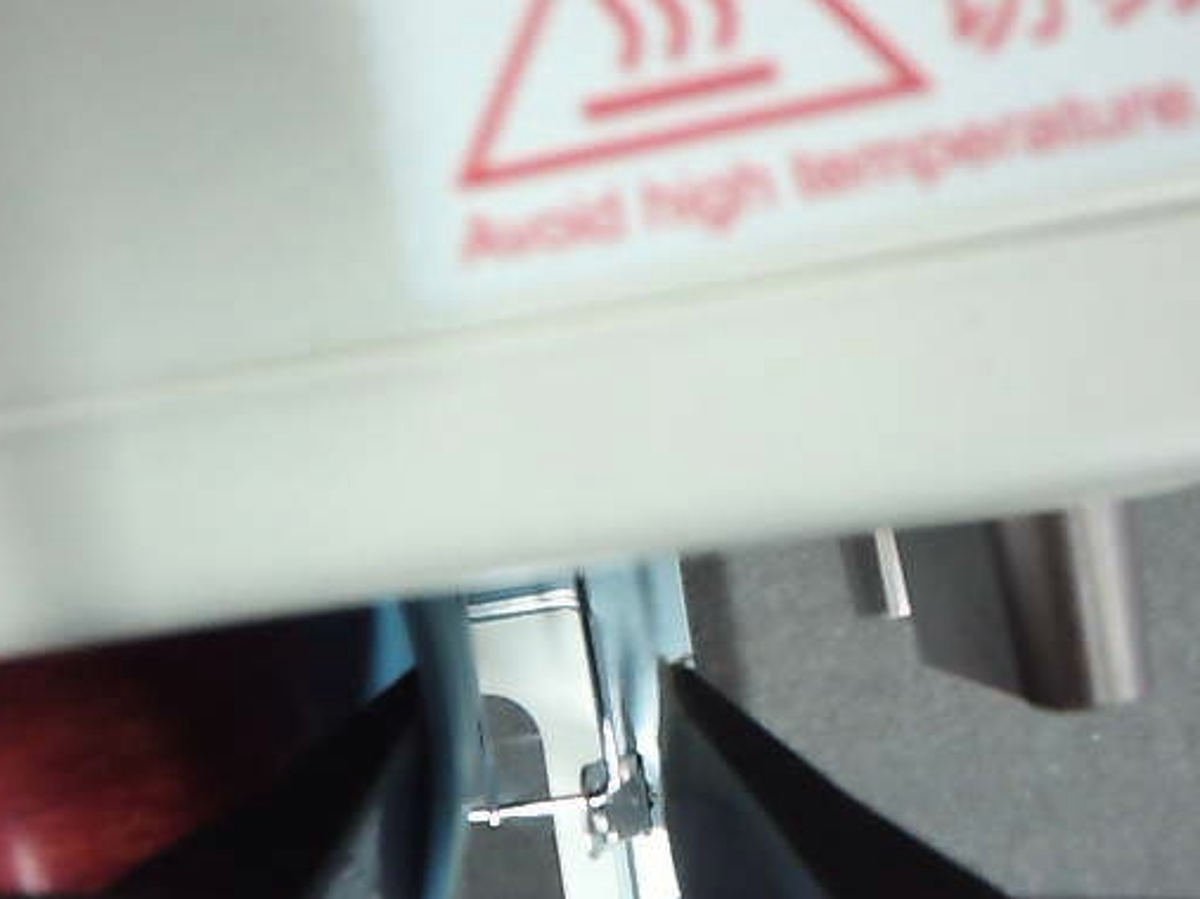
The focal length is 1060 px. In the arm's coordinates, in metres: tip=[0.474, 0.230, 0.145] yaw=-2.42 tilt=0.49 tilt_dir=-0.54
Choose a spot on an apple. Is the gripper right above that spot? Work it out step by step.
Apple: pixel (29, 774)
Spot straight below the gripper: (628, 646)
Offset right in the image ≈ -0.058 m
Offset up in the image ≈ -0.009 m
Image right, in the arm's axes = (cos(yaw), sin(yaw)) = (cos(-2.42), sin(-2.42)) = (-0.751, -0.661)
Image up, in the arm's axes = (-sin(yaw), cos(yaw)) = (0.661, -0.751)
Move = offset right · image right + offset up · image up = -0.058 · (-0.751, -0.661) + (-0.009) · (0.661, -0.751) = (0.038, 0.045) m
New position = tip + move = (0.474, 0.230) + (0.038, 0.045) = (0.512, 0.275) m
Length of the move = √(0.038² + 0.045²) = 0.059 m
Lined up (within 0.02 m)? 0.059 ≥ 0.02, so no
